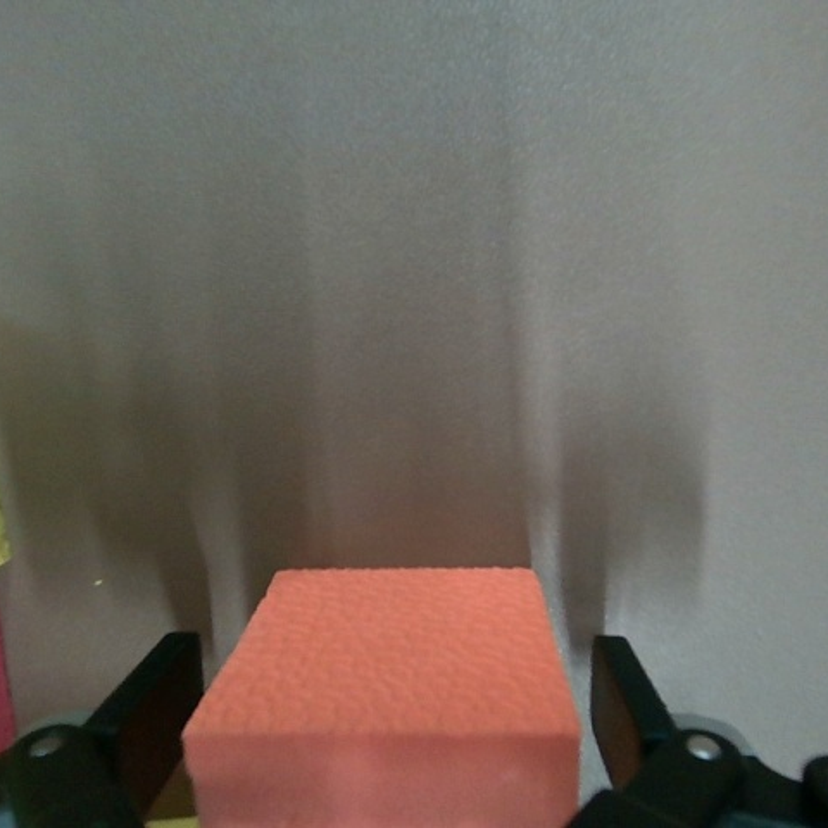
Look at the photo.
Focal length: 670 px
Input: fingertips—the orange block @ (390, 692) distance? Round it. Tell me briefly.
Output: The gap from the gripper tips to the orange block @ (390, 692) is around 6 centimetres.
